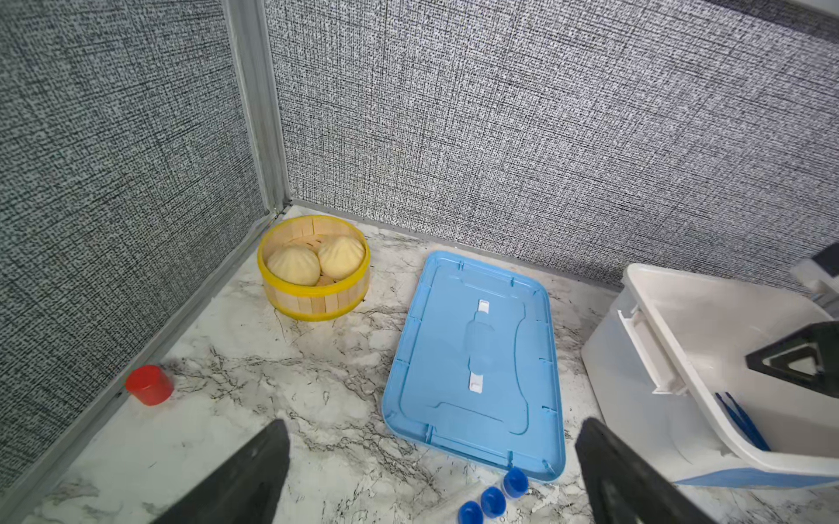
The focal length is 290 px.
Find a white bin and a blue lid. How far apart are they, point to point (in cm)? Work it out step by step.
White bin: at (683, 326), depth ≈ 48.2 cm
Blue lid: at (470, 399), depth ≈ 40.7 cm
Gap across the image ≈ 36.8 cm
Depth gap = 48.2 − 40.7 = 7.5 cm
Straight-line distance = √(gap across the image² + depth gap²) = √(36.8² + 7.5²) = 37.6 cm
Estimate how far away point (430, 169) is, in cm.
58.6
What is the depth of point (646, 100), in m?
0.47
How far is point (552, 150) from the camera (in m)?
0.53
